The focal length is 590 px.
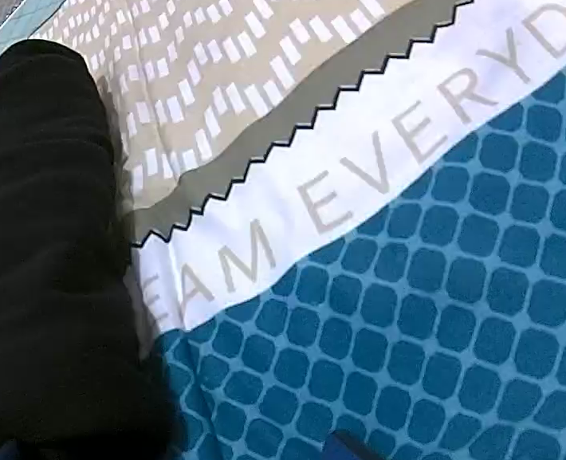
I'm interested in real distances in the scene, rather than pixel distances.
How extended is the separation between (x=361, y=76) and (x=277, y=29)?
0.047 m

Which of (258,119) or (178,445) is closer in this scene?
(178,445)

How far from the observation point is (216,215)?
0.178 meters

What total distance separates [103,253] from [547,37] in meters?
0.149

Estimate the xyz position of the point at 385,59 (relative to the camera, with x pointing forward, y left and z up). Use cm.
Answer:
(16.8, -3.1, 5.0)

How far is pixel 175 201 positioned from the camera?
0.629 ft

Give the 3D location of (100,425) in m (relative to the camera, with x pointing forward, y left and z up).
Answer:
(0.129, 0.042, -0.046)

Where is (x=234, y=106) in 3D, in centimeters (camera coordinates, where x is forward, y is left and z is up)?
(19.5, 1.5, 4.1)

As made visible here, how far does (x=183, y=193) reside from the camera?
19.0 cm

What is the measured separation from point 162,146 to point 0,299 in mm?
83

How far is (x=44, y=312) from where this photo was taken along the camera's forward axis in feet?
0.476

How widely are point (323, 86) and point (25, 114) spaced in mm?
131

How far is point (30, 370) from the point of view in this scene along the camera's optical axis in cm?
13.3

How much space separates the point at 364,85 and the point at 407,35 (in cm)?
2.1

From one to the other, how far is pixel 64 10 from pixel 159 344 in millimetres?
263

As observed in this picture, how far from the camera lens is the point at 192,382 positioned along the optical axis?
0.151 m

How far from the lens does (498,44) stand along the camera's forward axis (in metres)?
0.149

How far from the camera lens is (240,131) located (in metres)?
0.188

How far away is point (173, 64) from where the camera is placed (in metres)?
0.230
